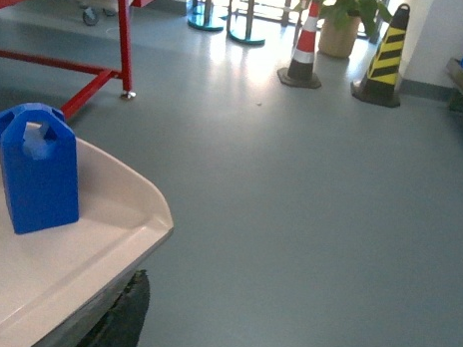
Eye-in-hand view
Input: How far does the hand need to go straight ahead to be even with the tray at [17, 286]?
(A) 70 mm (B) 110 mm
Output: B
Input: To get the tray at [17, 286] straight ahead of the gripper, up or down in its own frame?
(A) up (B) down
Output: B
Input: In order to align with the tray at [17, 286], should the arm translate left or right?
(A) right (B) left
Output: B
